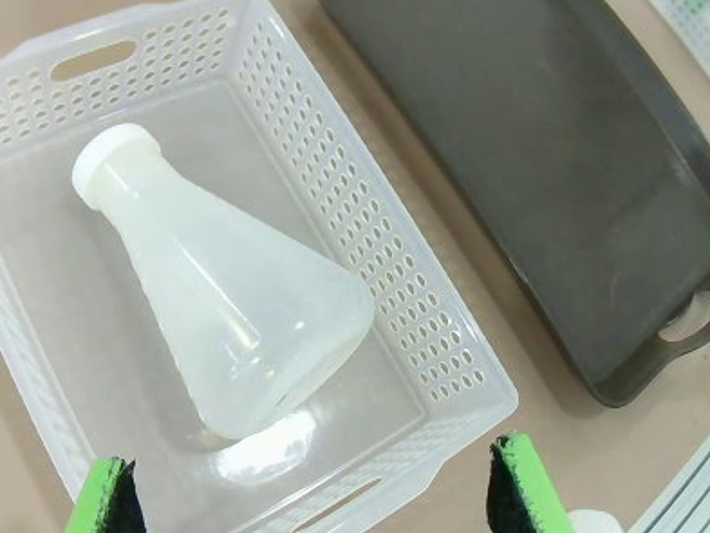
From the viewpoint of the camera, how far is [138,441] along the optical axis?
0.33m

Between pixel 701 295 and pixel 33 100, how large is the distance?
519 mm

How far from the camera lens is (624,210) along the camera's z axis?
503mm

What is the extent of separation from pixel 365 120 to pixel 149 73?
6.12 inches

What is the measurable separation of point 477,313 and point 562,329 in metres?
0.07

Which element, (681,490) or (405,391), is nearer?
(405,391)

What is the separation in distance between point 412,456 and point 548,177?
10.11 inches

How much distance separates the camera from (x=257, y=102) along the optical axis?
0.41 meters

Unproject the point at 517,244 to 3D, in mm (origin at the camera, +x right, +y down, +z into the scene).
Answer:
(115, -15, 454)

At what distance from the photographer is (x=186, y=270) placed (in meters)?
0.30

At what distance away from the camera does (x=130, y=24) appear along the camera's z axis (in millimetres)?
329

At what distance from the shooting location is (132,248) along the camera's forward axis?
1.031 feet

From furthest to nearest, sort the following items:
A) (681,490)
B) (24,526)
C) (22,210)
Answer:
(681,490), (22,210), (24,526)

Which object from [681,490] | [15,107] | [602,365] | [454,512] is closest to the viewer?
[15,107]

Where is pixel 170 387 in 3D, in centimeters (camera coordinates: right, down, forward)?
(-10.1, 6.7, 34.5)

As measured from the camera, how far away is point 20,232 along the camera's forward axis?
34.4 cm

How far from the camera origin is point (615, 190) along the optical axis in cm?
50.7

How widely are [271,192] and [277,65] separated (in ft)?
0.26

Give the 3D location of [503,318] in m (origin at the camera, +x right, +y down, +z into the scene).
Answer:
(0.100, 0.035, 0.434)

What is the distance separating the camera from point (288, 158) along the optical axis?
1.341ft

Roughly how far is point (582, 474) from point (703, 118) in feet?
1.32

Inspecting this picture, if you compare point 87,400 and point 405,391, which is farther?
point 405,391
